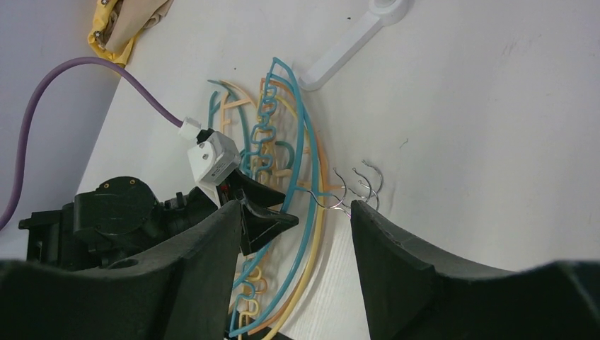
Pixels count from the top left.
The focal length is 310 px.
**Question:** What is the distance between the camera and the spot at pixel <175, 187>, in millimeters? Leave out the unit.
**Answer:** 605

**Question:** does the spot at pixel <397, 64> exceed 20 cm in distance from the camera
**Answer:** Yes

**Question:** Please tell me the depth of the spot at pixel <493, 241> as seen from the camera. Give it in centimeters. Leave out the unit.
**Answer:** 35.7

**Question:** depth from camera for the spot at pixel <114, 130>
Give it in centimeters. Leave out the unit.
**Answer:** 74.4

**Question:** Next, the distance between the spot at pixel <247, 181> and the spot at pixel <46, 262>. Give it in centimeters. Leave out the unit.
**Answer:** 22.1

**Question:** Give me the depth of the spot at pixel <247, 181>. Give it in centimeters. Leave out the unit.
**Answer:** 39.9

